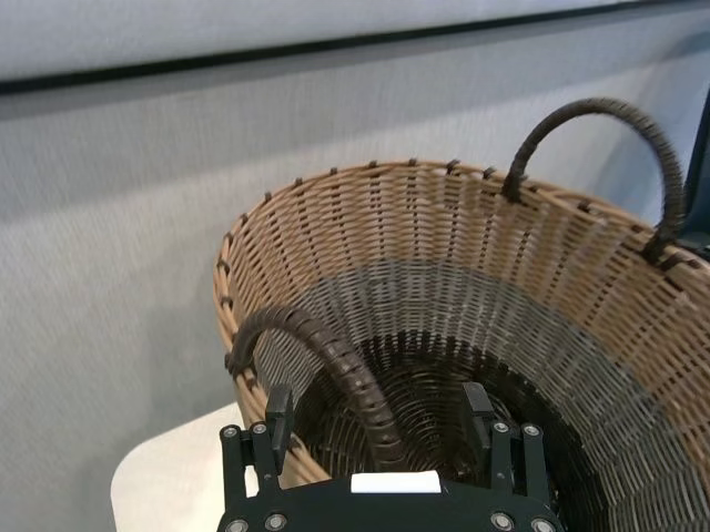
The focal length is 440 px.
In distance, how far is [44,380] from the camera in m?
0.513

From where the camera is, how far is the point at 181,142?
44.2 cm

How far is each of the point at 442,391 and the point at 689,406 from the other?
0.885 feet

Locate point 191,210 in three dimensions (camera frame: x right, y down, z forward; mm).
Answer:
(-180, -69, 494)

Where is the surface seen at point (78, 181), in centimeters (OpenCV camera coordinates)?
(-25.7, -8.4, 40.8)

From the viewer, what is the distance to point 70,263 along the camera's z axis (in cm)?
44.9

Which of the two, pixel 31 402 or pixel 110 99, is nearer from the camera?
pixel 110 99

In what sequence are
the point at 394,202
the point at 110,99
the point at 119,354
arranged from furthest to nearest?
the point at 119,354
the point at 394,202
the point at 110,99

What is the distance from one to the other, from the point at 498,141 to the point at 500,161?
49 mm

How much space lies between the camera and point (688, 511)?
1.033 feet

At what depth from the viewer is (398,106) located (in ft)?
1.897

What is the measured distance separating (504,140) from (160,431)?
750mm

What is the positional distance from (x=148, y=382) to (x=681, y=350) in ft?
2.012

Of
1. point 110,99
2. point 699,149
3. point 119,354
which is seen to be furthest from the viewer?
point 699,149

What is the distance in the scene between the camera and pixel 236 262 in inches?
14.01

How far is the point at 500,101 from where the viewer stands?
0.689m

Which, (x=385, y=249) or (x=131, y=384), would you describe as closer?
(x=385, y=249)

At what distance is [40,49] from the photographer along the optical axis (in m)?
0.325

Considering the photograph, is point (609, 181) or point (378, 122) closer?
point (378, 122)

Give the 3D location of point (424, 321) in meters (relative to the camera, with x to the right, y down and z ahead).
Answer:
(0.093, 0.065, 0.546)

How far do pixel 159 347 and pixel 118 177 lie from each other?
0.252 m

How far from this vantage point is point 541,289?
16.75 inches

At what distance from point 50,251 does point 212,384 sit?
33.8 centimetres
